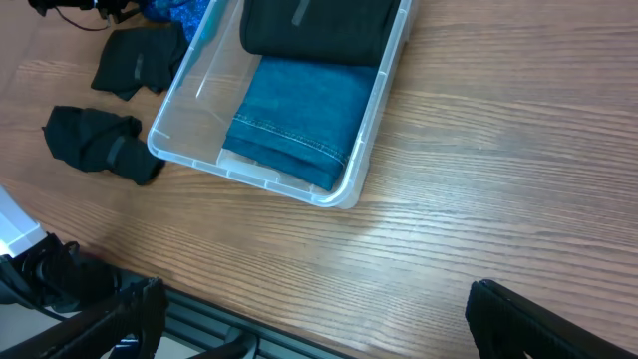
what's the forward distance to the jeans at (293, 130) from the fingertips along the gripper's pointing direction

35.6 cm

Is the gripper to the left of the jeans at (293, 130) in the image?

nope

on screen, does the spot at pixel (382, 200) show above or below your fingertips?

above

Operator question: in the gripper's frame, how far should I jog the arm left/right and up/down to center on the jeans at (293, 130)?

3.3 cm left / 5.2 cm down

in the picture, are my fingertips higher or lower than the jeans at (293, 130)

lower

